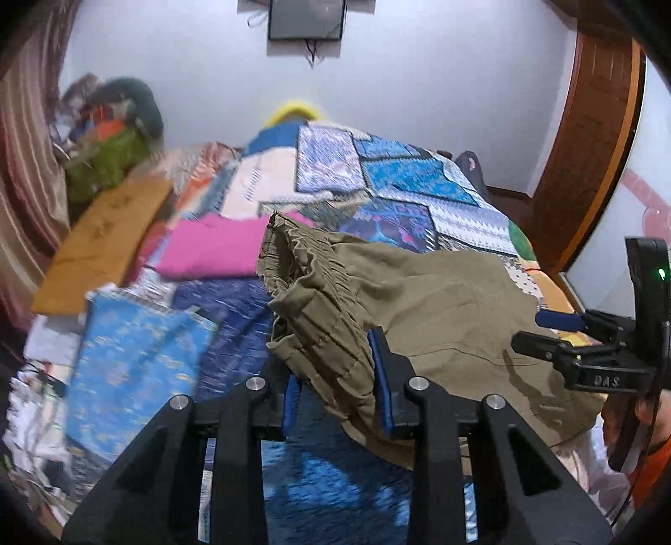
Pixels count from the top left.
**Question:** how far away is the patchwork bedspread @ (403, 185) from the camera in this shot
I need it in m. If it isn't there, say "none".
**Answer:** 0.486m

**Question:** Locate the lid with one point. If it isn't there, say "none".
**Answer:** none

